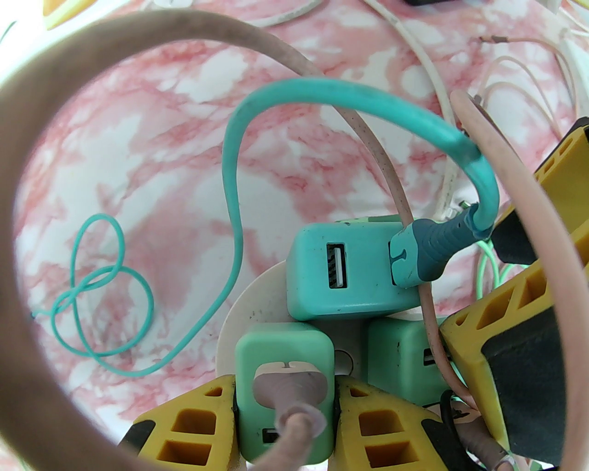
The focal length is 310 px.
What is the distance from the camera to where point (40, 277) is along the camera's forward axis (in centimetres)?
17.4

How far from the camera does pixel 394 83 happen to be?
0.566ft

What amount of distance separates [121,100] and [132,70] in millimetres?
29

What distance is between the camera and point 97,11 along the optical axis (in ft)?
0.734

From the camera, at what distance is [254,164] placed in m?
0.171

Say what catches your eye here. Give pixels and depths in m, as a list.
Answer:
- round socket [248,313]: 0.118 m
- mint plug [294,341]: 0.073 m

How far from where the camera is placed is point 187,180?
17.3 cm

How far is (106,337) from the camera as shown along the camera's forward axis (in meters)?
0.164

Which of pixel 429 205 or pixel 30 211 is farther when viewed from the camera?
pixel 30 211

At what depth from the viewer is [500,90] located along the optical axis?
16.7cm

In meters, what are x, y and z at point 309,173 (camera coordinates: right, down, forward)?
(0.013, -0.035, 0.168)

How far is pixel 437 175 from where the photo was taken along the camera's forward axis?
0.162 metres

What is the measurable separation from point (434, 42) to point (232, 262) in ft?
0.699

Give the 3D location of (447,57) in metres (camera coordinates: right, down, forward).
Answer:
(0.119, -0.131, 0.173)

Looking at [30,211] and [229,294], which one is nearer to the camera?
[229,294]

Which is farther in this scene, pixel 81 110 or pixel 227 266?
pixel 81 110

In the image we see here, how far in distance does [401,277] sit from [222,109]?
0.495ft

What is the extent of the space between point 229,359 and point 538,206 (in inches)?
4.54
